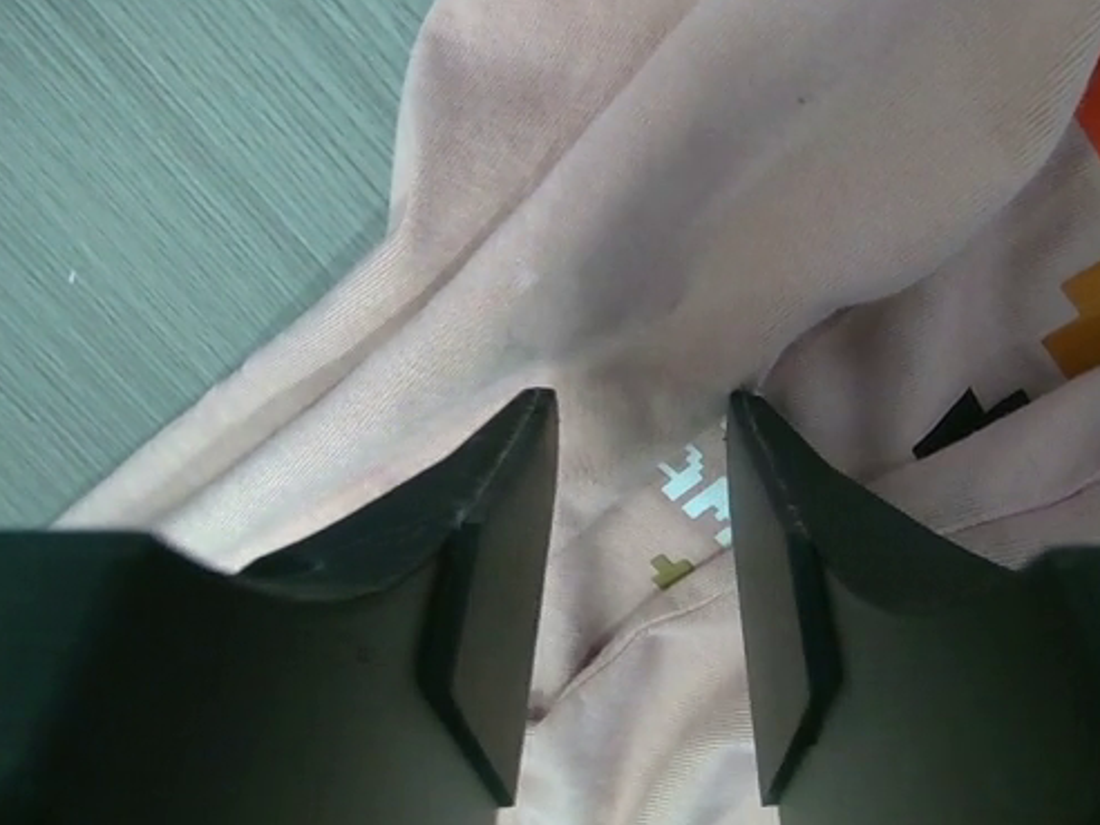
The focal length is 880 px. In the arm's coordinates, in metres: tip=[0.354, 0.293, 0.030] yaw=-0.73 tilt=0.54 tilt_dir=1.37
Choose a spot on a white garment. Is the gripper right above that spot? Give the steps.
White garment: pixel (763, 39)
Where the gripper would land: (638, 409)
Gap right in the image ~ 0.020 m
Gap up in the image ~ 0.063 m
Image right, in the arm's axes = (cos(yaw), sin(yaw)) = (cos(-0.73), sin(-0.73)) = (0.745, -0.667)
Image up, in the arm's axes = (-sin(yaw), cos(yaw)) = (0.667, 0.745)
Move = gap right * image right + gap up * image up = 0.020 * (0.745, -0.667) + 0.063 * (0.667, 0.745) = (0.057, 0.034) m
Target = tip + move = (0.354, 0.293) + (0.057, 0.034) = (0.411, 0.327) m
Length of the move = sqrt(0.057**2 + 0.034**2) = 0.066 m
Lined up (within 0.02 m)? 0.066 >= 0.02, so no
